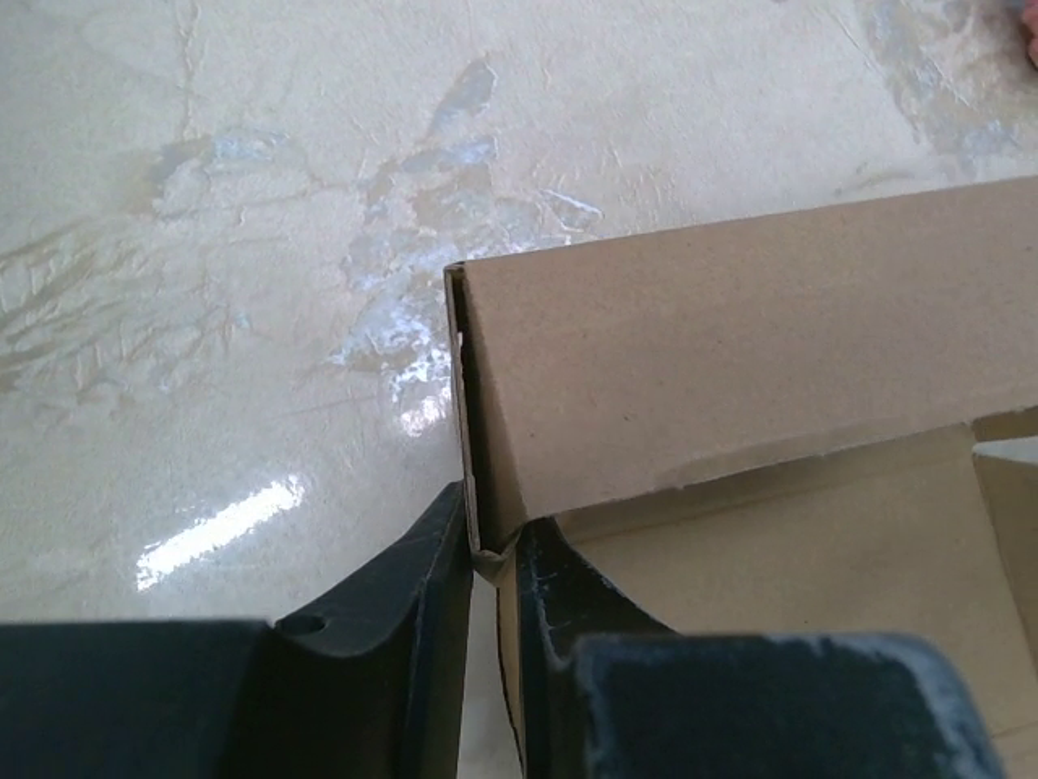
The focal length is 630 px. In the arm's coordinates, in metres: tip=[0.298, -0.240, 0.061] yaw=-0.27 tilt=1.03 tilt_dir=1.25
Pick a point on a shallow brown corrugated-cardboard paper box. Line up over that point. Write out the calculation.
Shallow brown corrugated-cardboard paper box: pixel (769, 414)
Going straight down, the gripper lands at: (494, 499)
Offset right in the image ≈ 0.042 m
Offset up in the image ≈ 0.013 m
Image right, in the arm's axes = (cos(yaw), sin(yaw)) = (cos(-0.27), sin(-0.27)) = (0.964, -0.267)
Image up, in the arm's axes = (-sin(yaw), cos(yaw)) = (0.267, 0.964)
Move = offset right * image right + offset up * image up = 0.042 * (0.964, -0.267) + 0.013 * (0.267, 0.964) = (0.044, 0.001) m
New position = tip + move = (0.298, -0.240) + (0.044, 0.001) = (0.342, -0.239) m
Distance to move = sqrt(0.044^2 + 0.001^2) = 0.044 m
Lined up to begin with (within 0.02 m)? 0.044 >= 0.02, so no
